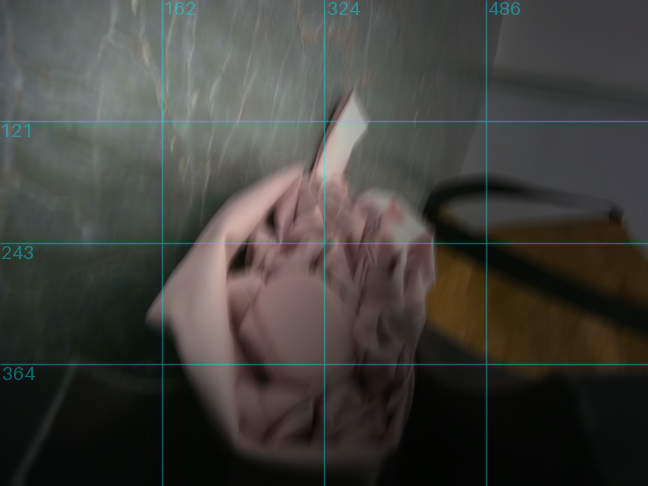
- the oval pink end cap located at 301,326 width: 2 centimetres
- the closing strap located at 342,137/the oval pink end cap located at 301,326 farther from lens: the closing strap
